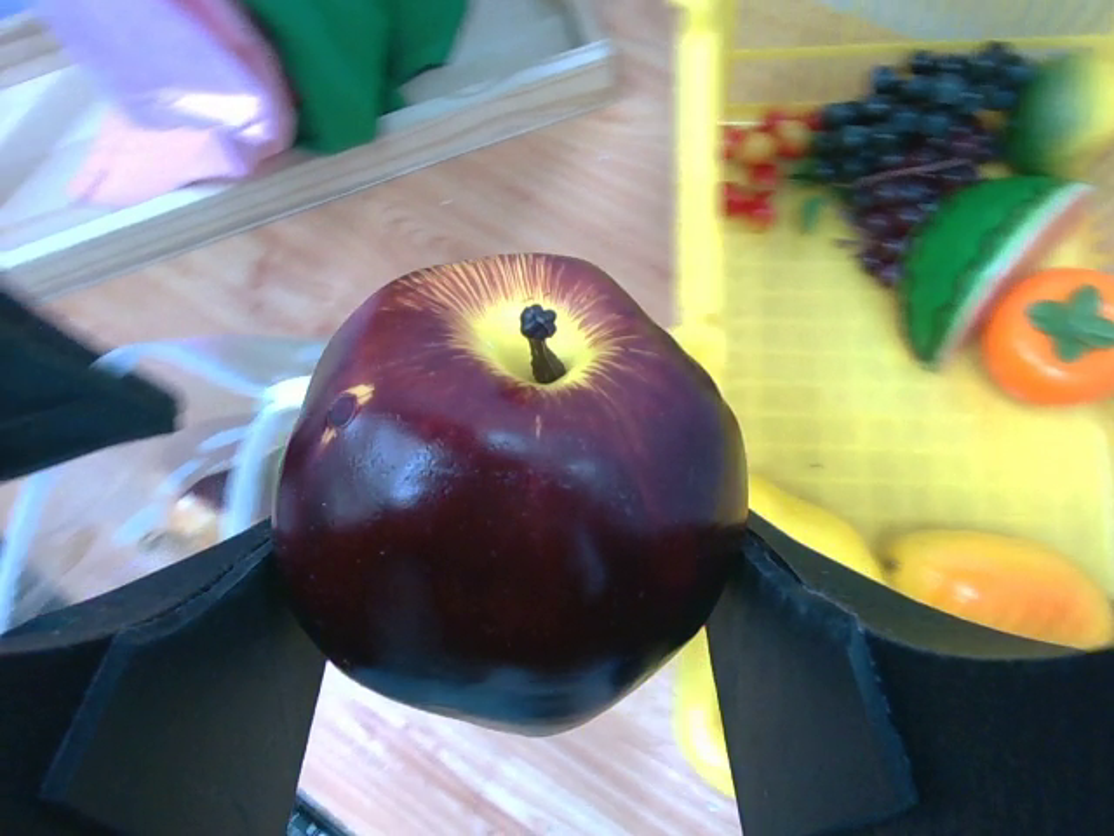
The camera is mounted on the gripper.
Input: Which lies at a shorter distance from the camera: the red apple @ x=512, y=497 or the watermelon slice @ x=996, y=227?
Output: red apple
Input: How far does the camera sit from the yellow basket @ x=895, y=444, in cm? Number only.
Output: 44.8
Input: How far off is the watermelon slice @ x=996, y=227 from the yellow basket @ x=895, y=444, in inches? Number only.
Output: 5.7
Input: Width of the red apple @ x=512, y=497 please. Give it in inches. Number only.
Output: 2.7
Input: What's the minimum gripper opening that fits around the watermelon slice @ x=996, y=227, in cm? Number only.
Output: 6.5
